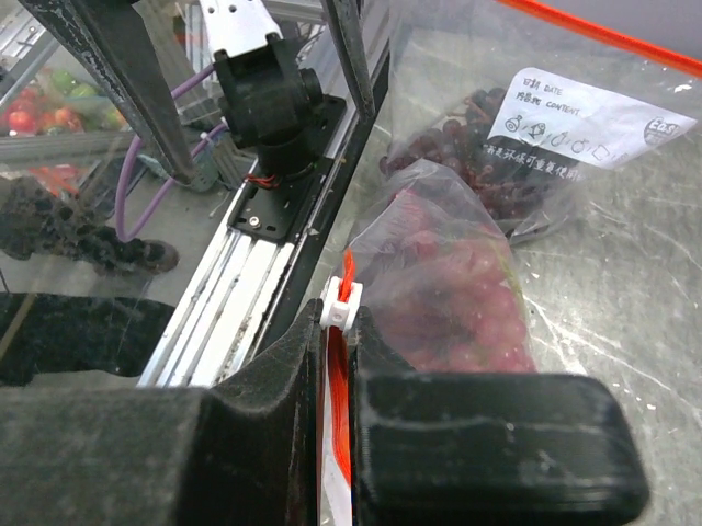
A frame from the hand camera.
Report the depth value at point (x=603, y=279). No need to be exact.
16 in
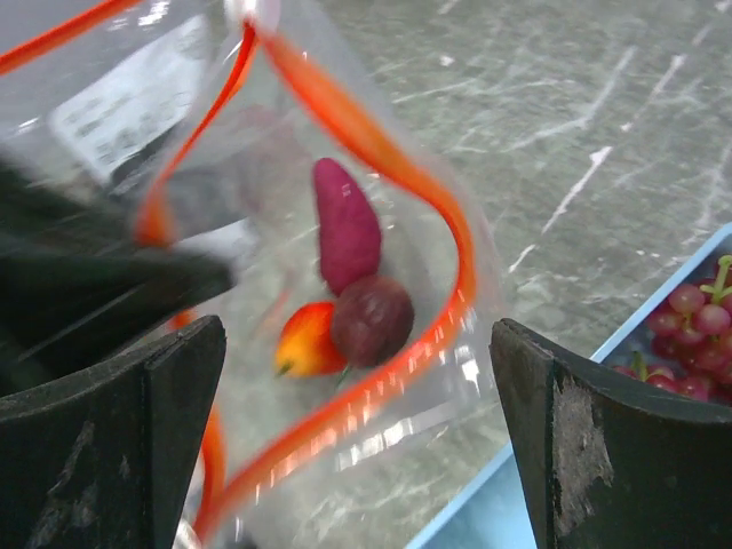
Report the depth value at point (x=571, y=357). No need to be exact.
4 in
